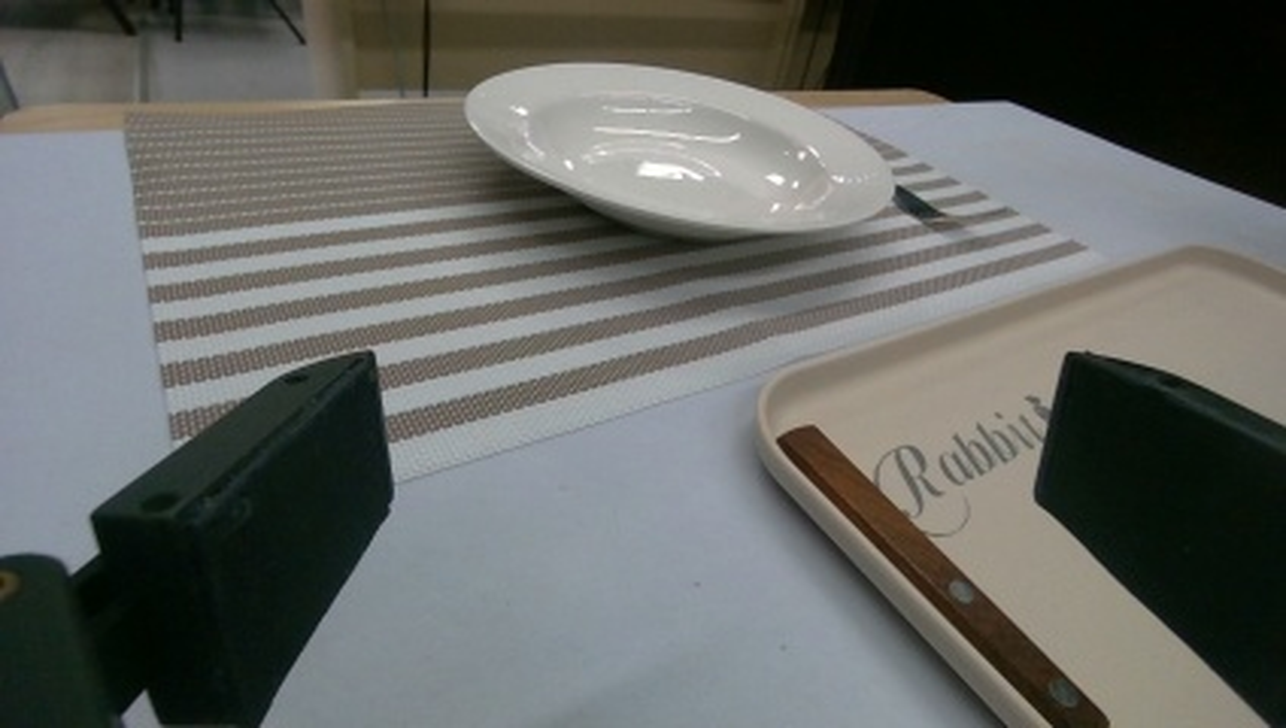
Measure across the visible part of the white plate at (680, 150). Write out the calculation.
Real size ~ 20.0 cm
Opposite edges: (464, 111), (889, 196)
Apparent size = sqrt((889 - 464)**2 + (196 - 111)**2) = 433 px
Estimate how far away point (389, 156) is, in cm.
33.5
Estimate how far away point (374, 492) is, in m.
0.087
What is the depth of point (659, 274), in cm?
28.2
